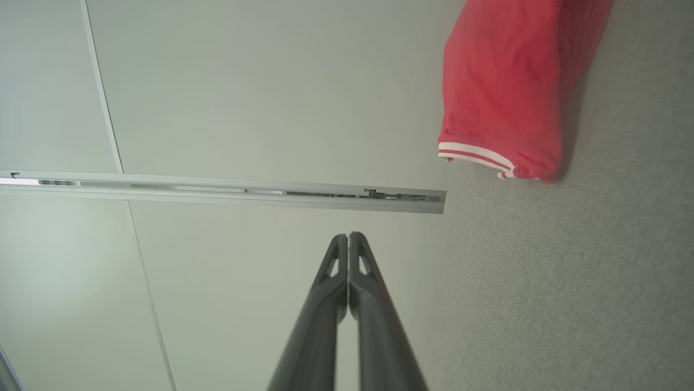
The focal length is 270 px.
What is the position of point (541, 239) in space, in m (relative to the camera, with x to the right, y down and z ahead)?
(0.145, 0.035, 0.197)

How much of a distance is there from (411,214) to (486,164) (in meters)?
0.559

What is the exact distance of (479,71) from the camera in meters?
0.229

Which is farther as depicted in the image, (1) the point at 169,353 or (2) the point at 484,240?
(1) the point at 169,353

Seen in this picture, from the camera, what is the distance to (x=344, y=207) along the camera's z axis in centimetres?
79.4

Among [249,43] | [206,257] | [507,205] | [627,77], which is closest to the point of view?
[627,77]

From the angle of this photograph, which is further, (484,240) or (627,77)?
(484,240)

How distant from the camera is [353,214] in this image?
0.806 metres

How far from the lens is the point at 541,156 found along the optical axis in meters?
0.194

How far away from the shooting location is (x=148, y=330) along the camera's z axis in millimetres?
905

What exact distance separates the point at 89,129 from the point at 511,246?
3.417 feet

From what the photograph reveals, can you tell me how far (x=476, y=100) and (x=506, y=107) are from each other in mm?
31

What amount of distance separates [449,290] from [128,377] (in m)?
1.263

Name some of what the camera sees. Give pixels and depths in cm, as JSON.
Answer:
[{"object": "garment", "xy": [504, 87], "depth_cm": 20.8}]

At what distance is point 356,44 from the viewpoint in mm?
669

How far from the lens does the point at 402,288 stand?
856 millimetres

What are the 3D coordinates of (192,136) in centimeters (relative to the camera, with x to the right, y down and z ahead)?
(-43.4, -16.1, 74.3)

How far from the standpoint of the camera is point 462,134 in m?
0.265
